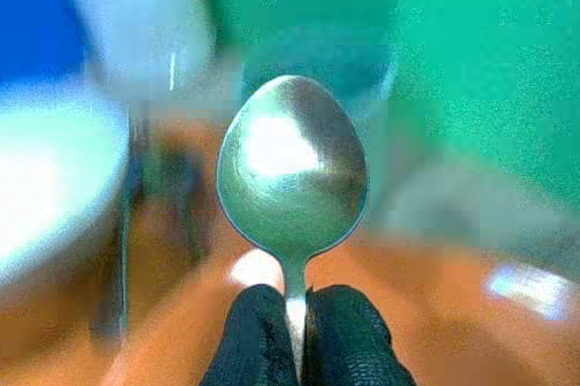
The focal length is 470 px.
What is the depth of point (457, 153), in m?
0.281
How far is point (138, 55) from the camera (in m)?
0.391
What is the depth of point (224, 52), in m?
0.405
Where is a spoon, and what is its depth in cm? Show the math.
Position in the image: (291, 168)
Edges: (253, 243), (367, 192)
Span in the image = sqrt((367 - 253)**2 + (243 - 192)**2) = 125 px
Real span ~ 3.4 cm
Depth = focal length * real span / span in the image = 470 * 3.4 / 125 = 12.8 cm
